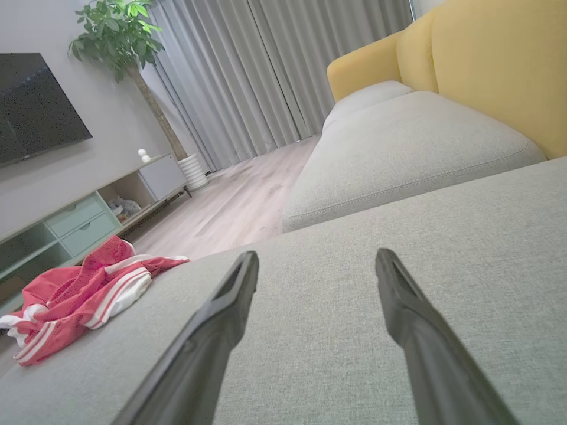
The depth of the spot at pixel column 124, row 29 is 295.2 centimetres.
The spot at pixel column 333, row 244 is at a depth of 36.0 centimetres.
The distance of the spot at pixel column 522, row 368 from the spot at pixel column 101, row 348 is about 44.3 centimetres.
The camera's distance to the spot at pixel column 115, row 134 comes out to 303.5 centimetres.
Of the spot at pixel column 186, row 29 and the spot at pixel column 522, row 368, the camera is farther from the spot at pixel column 186, row 29.
